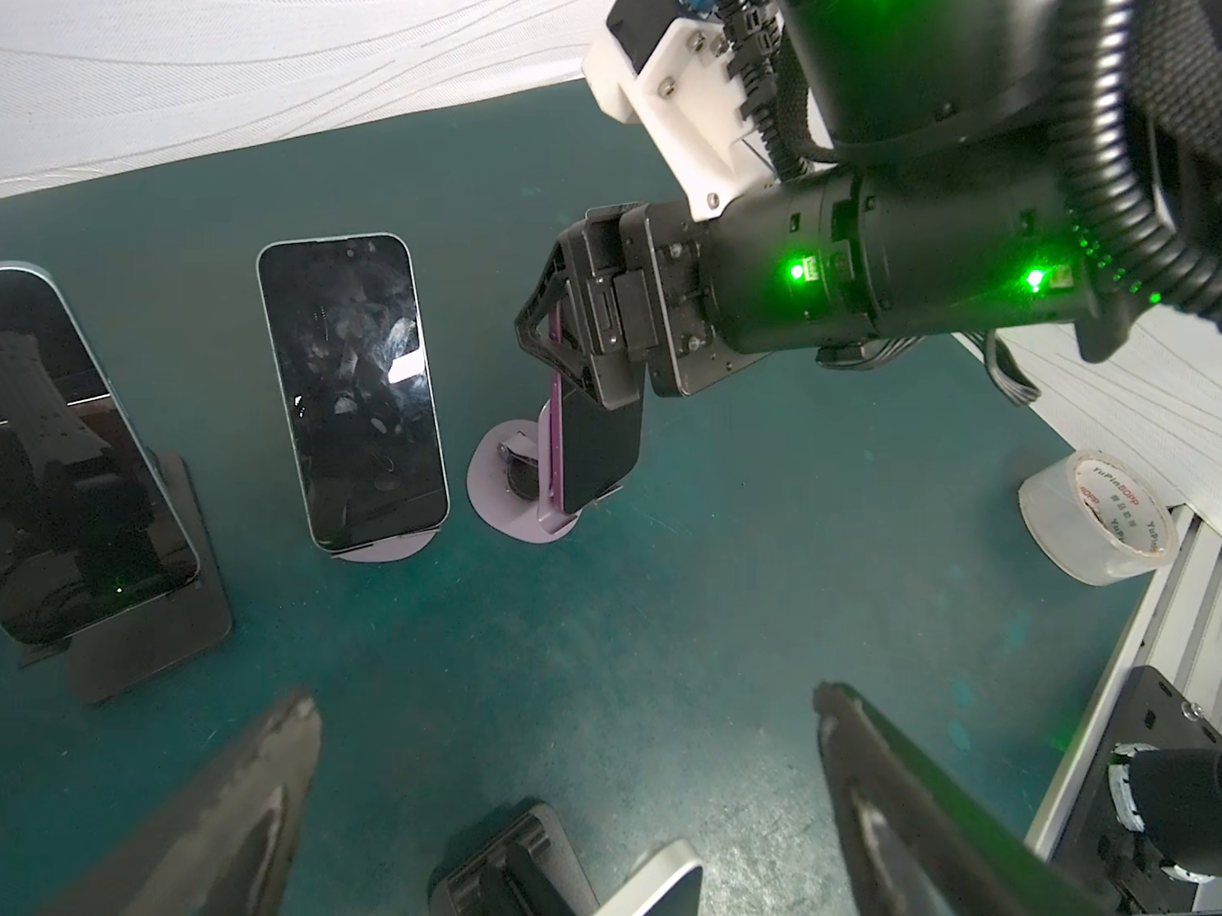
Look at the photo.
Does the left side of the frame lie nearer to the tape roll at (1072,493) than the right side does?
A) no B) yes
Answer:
A)
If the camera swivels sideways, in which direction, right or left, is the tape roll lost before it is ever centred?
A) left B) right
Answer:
A)
